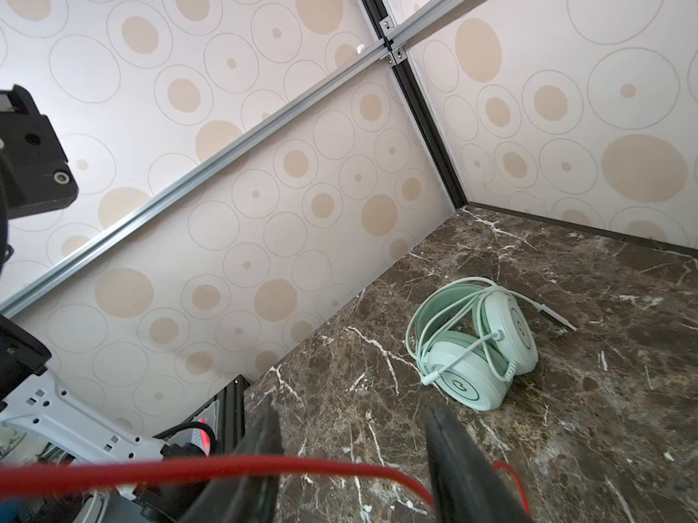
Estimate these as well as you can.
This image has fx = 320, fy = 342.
The distance separating the mint green headphones at (471, 367) from the fingertips is 31.8 cm.
